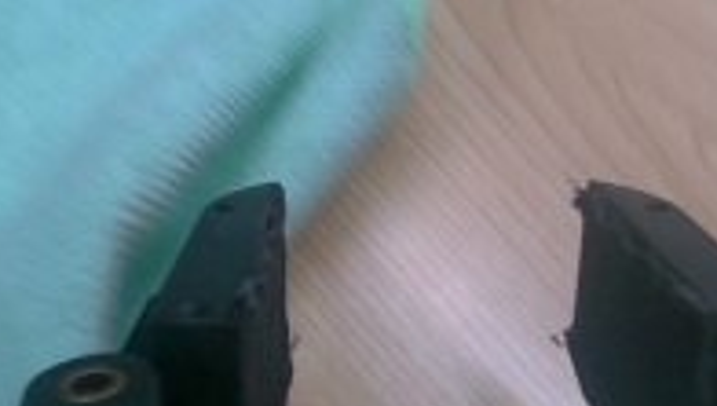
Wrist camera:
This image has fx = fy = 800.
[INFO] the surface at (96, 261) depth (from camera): 6 in
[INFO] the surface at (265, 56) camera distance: 7 in
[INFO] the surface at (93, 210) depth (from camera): 6 in
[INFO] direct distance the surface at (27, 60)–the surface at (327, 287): 4 in
